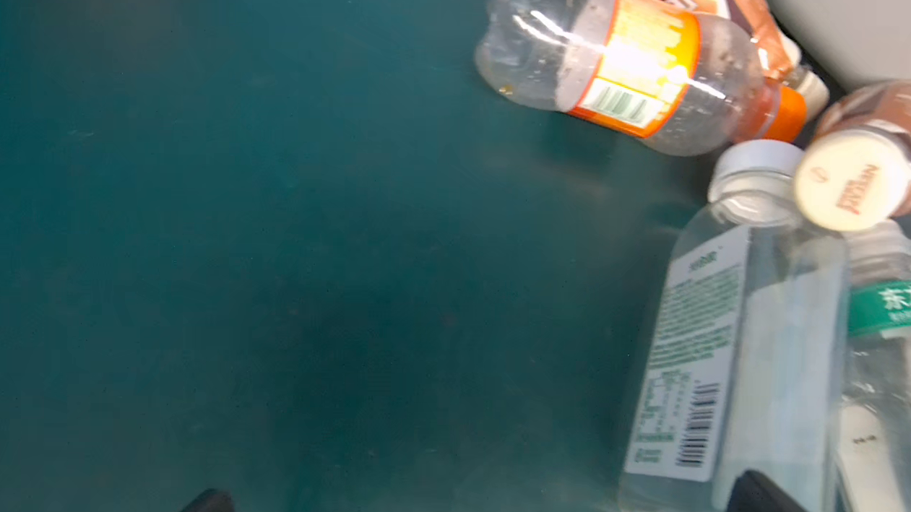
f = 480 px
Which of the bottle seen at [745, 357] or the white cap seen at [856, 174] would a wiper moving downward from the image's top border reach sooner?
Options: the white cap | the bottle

the white cap

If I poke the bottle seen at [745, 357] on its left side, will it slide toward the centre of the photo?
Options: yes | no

no

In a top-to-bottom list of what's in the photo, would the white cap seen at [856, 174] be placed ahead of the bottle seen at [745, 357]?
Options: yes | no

yes

